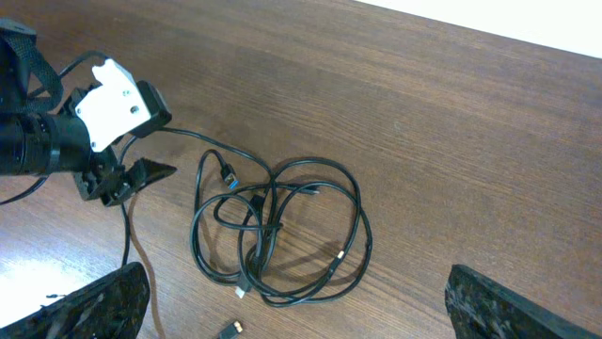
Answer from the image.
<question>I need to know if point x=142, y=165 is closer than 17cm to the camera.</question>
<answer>No</answer>
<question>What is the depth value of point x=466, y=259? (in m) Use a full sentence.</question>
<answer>Seen from the camera, point x=466, y=259 lies at a depth of 0.368m.</answer>
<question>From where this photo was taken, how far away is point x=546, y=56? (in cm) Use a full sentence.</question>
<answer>Point x=546, y=56 has a depth from the camera of 44.5cm.</answer>
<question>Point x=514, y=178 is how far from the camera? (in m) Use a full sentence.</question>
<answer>The camera is separated from point x=514, y=178 by 0.393m.</answer>
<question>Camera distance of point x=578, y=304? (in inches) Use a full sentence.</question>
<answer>From the lens, point x=578, y=304 is about 13.4in away.</answer>
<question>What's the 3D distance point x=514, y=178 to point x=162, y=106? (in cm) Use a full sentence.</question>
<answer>The real-world distance between point x=514, y=178 and point x=162, y=106 is approximately 42.8cm.</answer>
